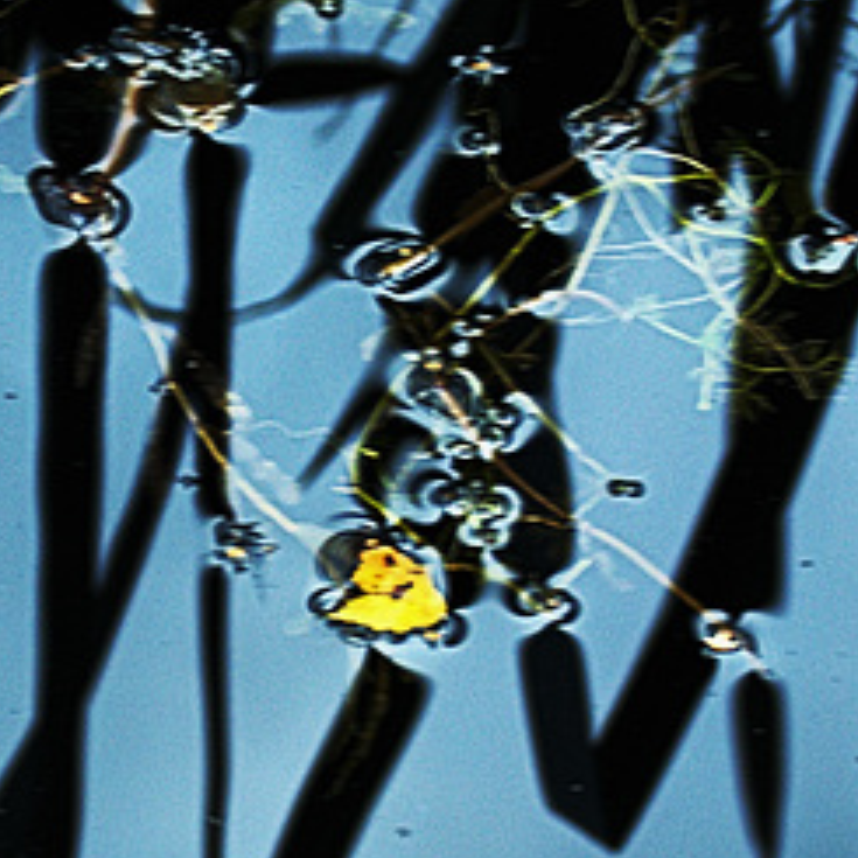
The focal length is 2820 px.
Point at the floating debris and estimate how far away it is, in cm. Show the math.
Location: (379, 590)
Endpoints: (320, 558), (450, 628)
Apparent span = sqrt((450 - 320)^2 + (628 - 558)^2) = 148 px
Actual span ≈ 2.8 cm
Distance = focal length * actual span / apparent span = 2820 * 2.8 / 148 = 53.4 cm
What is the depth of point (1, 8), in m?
0.59
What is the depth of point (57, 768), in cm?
52.8
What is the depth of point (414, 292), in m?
0.56
